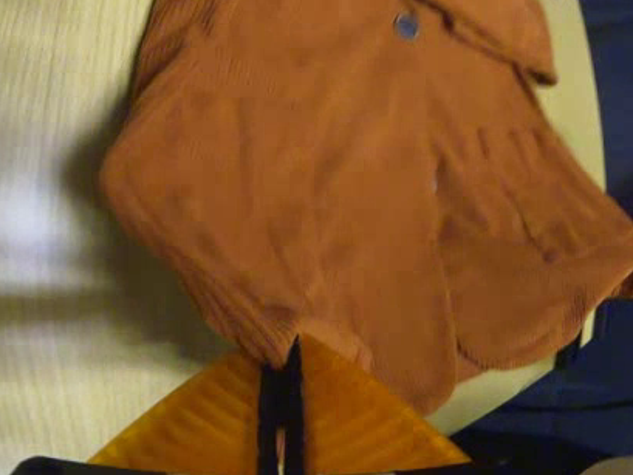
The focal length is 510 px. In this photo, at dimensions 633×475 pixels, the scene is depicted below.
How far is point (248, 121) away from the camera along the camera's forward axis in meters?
0.21

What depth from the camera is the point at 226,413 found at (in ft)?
0.32

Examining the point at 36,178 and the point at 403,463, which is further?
the point at 36,178

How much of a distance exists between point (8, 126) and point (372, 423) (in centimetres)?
16.5

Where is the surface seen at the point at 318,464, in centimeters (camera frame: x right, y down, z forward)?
(0.1, 4.8, 8.2)

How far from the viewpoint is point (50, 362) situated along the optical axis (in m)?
0.18

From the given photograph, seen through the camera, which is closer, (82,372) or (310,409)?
(310,409)

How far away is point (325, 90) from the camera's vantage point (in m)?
0.24

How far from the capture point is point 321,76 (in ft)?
0.79

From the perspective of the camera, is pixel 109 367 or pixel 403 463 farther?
pixel 109 367

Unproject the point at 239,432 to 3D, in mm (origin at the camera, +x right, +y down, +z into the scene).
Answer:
(-14, 45, 91)

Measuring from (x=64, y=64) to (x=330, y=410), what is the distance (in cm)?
16.8

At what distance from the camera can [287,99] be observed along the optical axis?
0.23 meters

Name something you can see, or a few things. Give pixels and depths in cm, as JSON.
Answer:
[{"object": "rust-brown buttoned garment", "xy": [335, 104], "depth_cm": 24.7}]

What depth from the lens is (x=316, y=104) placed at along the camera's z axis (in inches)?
9.38

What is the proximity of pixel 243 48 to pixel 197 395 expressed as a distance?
17.0cm

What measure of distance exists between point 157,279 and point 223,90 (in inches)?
3.80

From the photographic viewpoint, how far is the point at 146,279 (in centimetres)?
20.1
